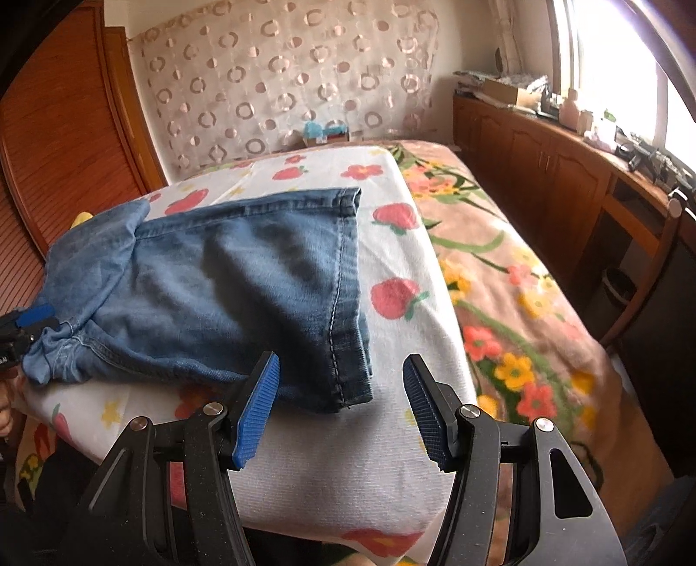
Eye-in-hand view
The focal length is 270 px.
distance camera to the spot at pixel (185, 395): 5.3 inches
camera range to the spot at pixel (392, 385): 5.0 inches
depth of the spot at pixel (223, 148): 71.3 inches
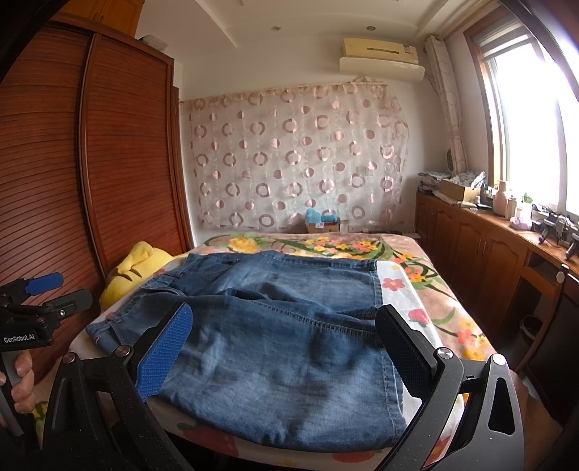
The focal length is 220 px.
distance camera to the spot at pixel (372, 117): 70.3 inches
camera range to the spot at pixel (242, 260): 21.6 inches
depth of the spot at pixel (350, 194): 82.4 inches
